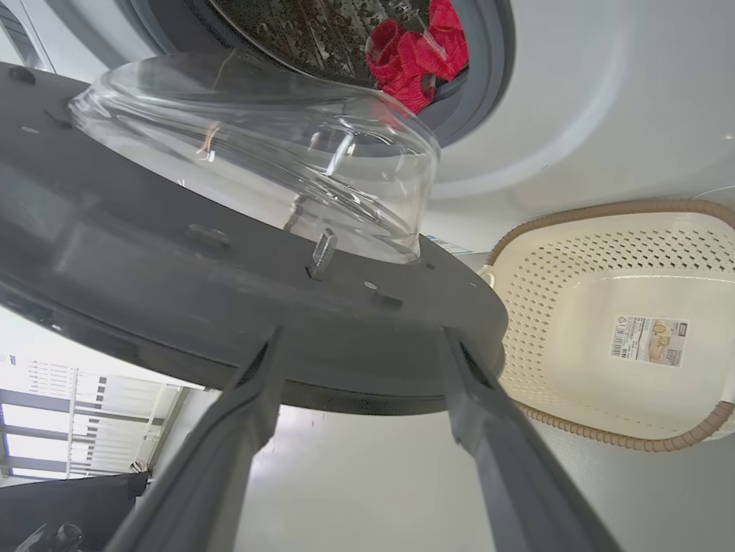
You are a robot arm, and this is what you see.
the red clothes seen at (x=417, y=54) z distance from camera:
39.4 centimeters.
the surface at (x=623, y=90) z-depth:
25.0 centimeters.
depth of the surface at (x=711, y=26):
18.9 centimeters.
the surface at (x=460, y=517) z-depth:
60.1 centimeters.
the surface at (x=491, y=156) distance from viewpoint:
41.4 centimeters.
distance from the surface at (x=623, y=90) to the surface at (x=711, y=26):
6.1 centimeters.
